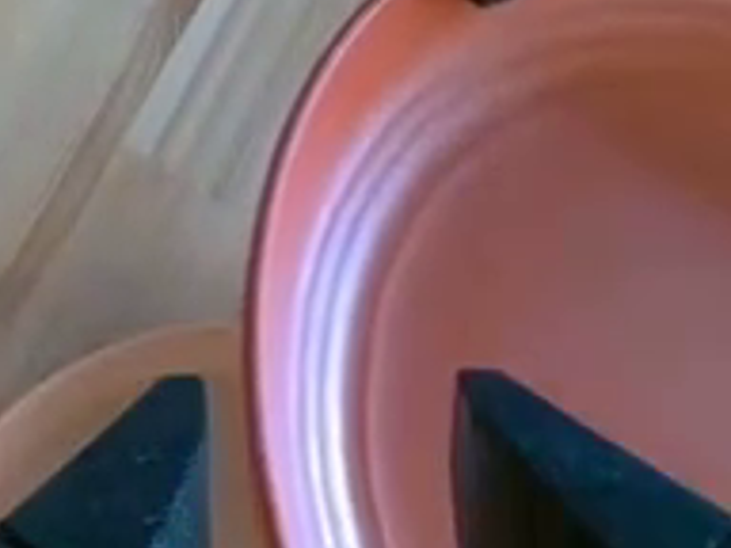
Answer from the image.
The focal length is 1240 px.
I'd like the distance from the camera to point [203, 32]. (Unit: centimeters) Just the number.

38.5

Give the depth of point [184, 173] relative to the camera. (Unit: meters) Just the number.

0.374

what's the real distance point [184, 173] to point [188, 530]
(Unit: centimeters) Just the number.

30.2

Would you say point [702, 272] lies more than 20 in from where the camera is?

Nope.

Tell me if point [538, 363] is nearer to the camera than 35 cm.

Yep.

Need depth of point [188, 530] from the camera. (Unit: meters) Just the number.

0.079

